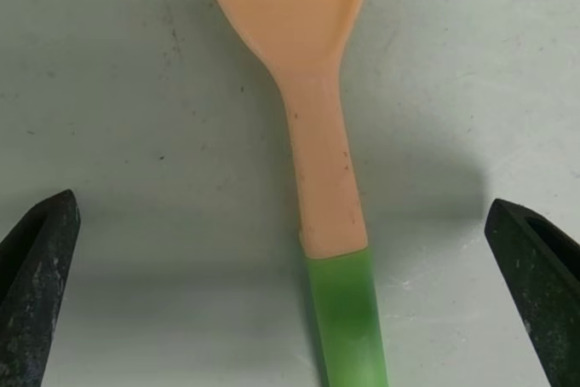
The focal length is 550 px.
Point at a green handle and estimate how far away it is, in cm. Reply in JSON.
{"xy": [343, 288], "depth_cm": 12.2}
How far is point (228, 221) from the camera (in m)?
0.129
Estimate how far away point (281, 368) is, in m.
0.143
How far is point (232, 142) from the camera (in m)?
0.123
